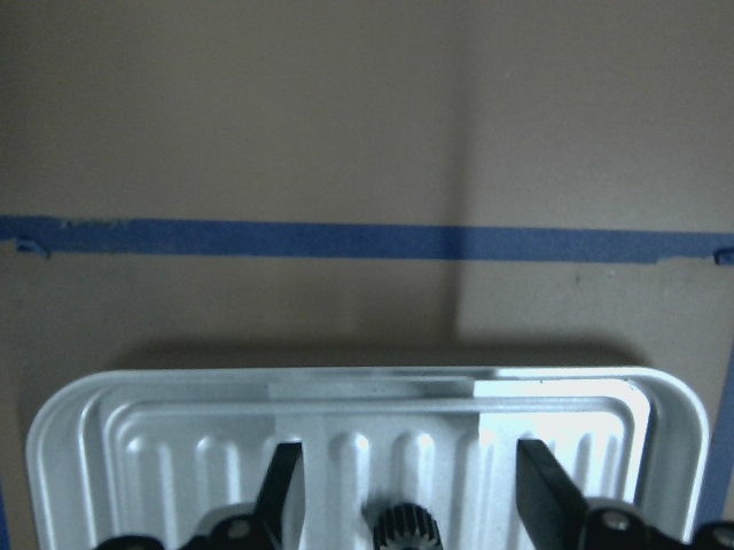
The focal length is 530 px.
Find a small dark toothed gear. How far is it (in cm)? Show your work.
Location: (406, 526)
Opposite edges: (375, 526), (437, 526)
Apparent size = 437 - 375 = 62 px
True size ≈ 2.0 cm
Distance = focal length · true size / apparent size = 530 · 2.0 / 62 = 17.1 cm
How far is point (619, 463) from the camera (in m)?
0.171
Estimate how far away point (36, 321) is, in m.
0.151
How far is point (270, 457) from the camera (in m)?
0.164
